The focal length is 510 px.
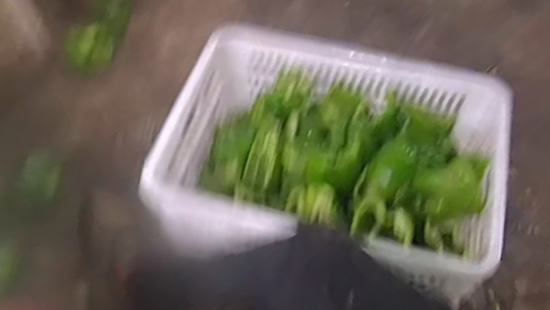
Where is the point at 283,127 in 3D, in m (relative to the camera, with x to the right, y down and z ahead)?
(0.015, -0.052, 0.948)

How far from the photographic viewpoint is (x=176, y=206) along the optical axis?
2.685 feet

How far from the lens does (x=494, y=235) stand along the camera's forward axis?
708 mm

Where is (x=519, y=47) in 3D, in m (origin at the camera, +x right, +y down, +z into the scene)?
(0.607, -0.268, 1.239)

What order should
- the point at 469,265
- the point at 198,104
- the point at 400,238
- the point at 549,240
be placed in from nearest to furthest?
the point at 469,265 < the point at 400,238 < the point at 198,104 < the point at 549,240

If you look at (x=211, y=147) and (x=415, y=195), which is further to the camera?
(x=211, y=147)

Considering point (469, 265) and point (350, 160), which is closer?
point (469, 265)

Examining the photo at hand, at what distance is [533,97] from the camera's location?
1.343m

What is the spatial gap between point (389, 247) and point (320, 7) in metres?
0.938

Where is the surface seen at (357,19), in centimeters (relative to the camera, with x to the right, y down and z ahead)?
(23.7, -39.2, 146.0)

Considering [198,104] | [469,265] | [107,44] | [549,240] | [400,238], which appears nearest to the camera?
[469,265]

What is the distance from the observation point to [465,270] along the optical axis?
70.3 cm

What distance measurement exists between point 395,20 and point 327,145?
71.3 centimetres

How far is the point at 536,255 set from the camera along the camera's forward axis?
1054mm

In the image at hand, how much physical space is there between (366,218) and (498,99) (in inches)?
12.39

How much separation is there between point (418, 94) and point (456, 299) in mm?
385

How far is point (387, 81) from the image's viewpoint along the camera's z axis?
935mm

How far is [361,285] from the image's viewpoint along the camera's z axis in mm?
568

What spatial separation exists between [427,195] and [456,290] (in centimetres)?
15.9

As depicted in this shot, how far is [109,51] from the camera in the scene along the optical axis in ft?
4.284

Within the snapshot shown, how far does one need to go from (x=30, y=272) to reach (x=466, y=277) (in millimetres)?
748

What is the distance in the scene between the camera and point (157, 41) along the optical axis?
55.21 inches
